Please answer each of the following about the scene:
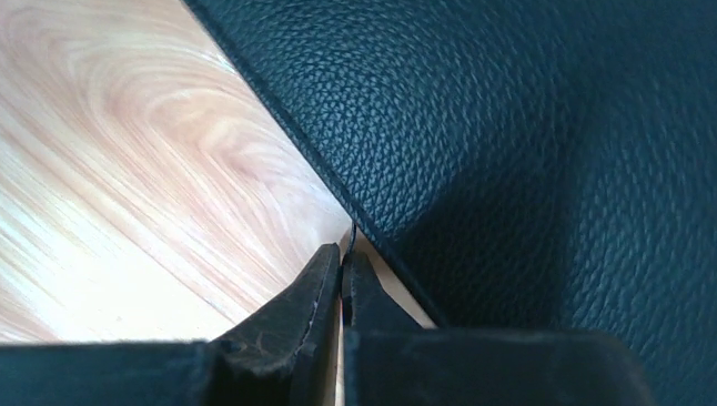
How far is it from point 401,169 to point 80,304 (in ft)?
0.525

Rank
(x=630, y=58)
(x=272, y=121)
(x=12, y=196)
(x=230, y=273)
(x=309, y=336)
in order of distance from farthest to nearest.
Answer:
(x=12, y=196) > (x=230, y=273) > (x=272, y=121) > (x=630, y=58) > (x=309, y=336)

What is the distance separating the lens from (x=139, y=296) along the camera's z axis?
0.191 meters

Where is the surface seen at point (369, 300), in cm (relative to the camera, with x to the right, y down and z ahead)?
(0.2, 2.0, 9.8)

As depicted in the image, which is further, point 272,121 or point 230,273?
point 230,273

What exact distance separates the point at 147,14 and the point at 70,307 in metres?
0.131

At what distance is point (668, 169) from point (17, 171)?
231 mm

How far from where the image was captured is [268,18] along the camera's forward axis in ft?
0.425

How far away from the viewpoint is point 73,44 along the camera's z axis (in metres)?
0.171

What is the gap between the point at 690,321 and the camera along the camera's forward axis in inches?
4.45

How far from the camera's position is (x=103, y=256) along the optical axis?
0.192 metres

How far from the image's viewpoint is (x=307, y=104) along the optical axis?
13.3 cm

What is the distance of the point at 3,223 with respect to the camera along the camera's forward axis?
8.18 inches

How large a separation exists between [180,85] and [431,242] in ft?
0.322

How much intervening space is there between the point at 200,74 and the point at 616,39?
12.1cm

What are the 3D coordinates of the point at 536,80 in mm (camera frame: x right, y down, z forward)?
(42, -29, 112)

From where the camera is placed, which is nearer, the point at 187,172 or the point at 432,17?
the point at 432,17

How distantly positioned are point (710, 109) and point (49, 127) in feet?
0.702

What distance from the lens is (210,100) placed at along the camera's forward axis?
15.7 cm

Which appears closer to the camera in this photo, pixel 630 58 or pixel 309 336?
pixel 309 336

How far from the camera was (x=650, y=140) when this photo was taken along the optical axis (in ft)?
0.353

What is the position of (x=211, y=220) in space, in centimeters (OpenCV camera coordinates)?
(-5.2, 0.6, 16.9)

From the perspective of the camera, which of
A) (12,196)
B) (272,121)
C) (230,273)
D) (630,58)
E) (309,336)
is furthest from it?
(12,196)
